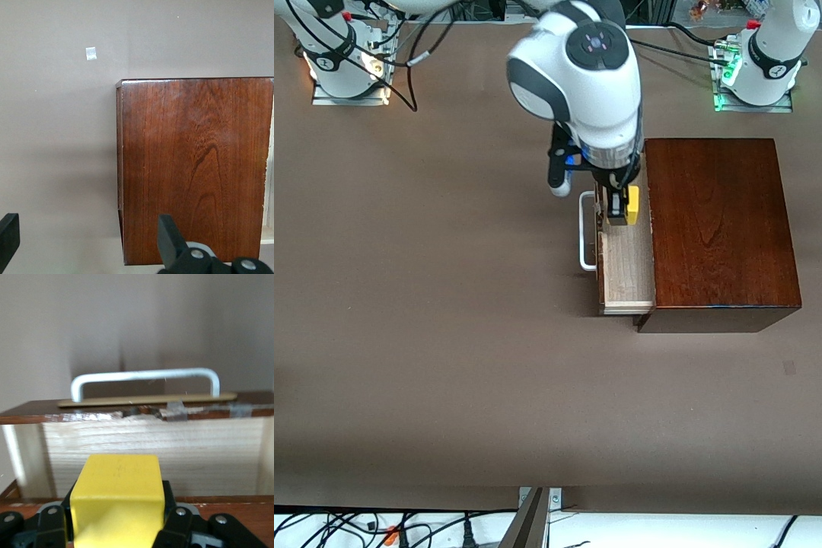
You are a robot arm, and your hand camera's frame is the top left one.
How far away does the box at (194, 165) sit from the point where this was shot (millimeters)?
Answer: 410 millimeters
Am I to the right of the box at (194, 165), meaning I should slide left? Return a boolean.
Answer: false
